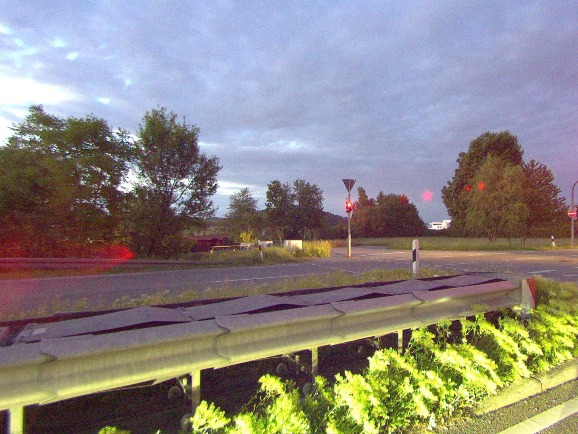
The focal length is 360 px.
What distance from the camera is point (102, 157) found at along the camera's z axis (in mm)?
14721

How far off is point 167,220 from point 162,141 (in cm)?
372

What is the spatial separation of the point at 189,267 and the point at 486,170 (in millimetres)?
30080

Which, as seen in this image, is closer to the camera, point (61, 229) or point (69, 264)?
point (69, 264)

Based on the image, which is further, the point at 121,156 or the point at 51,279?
the point at 121,156

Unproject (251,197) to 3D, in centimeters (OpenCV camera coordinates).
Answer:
(-784, -398, 7628)

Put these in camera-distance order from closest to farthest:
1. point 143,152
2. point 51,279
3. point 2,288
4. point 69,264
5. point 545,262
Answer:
point 2,288 → point 51,279 → point 69,264 → point 545,262 → point 143,152

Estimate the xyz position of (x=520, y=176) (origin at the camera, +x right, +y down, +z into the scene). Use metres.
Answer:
(21.15, -3.57, 31.63)

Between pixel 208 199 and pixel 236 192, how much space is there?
56.8 metres

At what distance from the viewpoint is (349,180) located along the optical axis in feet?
67.4

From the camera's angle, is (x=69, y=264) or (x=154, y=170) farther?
(x=154, y=170)

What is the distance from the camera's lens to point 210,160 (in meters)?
17.2

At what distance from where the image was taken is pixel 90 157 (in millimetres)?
14529

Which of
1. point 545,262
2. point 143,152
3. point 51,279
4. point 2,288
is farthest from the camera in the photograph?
point 143,152

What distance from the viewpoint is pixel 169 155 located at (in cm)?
1646

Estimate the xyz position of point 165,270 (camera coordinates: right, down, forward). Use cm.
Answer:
(-459, 192, 1352)

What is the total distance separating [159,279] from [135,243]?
20.8ft

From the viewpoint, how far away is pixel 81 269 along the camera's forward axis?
42.8 ft

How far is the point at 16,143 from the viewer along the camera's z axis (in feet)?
49.8

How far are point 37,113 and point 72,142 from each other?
3.37 metres

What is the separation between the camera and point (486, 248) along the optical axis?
2677 cm

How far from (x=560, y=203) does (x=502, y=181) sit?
30.3 feet

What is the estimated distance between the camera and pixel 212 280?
10738 mm
